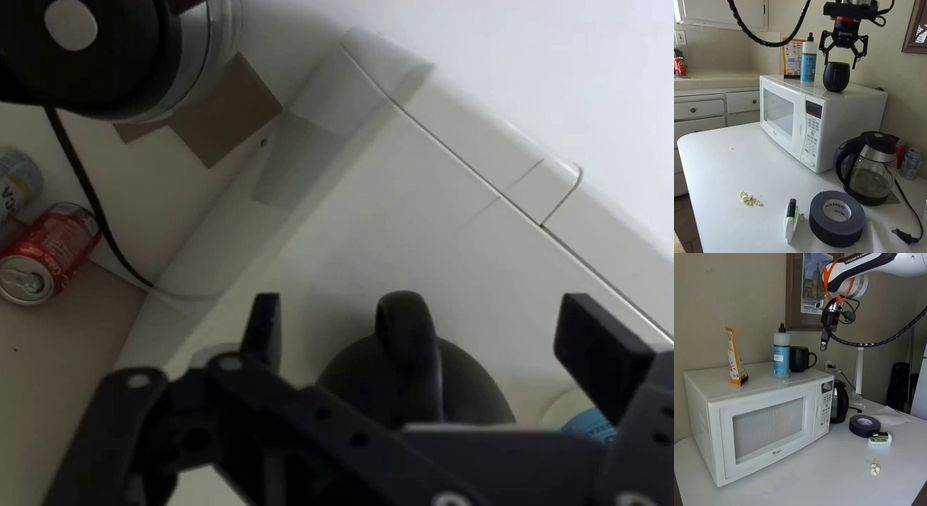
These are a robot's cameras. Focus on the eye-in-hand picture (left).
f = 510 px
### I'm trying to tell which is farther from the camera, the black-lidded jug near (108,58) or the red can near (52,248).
The red can

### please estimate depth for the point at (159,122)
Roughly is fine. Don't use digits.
Five hundred twenty-nine millimetres

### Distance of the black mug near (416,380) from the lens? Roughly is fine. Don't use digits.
Two hundred nine millimetres

